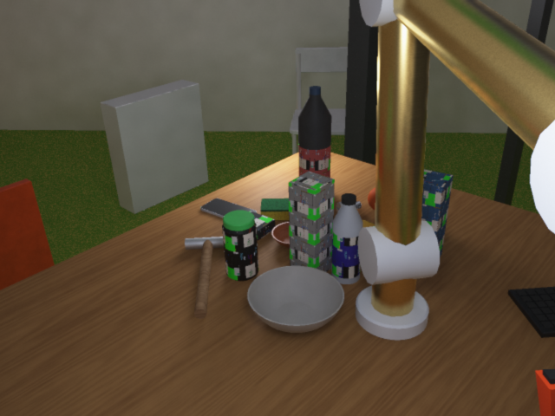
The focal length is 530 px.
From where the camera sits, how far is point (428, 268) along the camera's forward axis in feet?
3.059

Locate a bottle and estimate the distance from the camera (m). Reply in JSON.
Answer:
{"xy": [315, 135], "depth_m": 1.380}

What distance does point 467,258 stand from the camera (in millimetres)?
1211

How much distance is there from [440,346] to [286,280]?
32.2 cm

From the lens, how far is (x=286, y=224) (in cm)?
131.8

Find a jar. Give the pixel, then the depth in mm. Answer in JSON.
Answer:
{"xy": [240, 245], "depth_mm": 1103}

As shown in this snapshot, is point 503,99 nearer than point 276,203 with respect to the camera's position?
Yes

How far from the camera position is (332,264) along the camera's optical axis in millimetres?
1139

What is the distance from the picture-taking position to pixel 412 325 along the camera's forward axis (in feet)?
3.181

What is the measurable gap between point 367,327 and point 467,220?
1.703 feet

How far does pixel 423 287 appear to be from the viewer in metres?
1.121

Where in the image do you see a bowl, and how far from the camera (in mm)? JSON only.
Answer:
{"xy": [296, 298], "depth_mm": 1088}

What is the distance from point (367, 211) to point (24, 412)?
3.053 feet

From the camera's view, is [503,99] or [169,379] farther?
[169,379]

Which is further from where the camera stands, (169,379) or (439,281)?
(439,281)

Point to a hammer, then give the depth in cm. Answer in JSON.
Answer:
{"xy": [204, 269], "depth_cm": 115.1}

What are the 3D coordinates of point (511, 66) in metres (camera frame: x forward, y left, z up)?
(0.532, -0.231, 0.141)

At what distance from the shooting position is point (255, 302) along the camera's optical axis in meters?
1.037

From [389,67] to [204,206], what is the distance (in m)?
0.763

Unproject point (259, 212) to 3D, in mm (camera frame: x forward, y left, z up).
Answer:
(1426, 49, -13)

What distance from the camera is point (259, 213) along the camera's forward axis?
4.664 ft
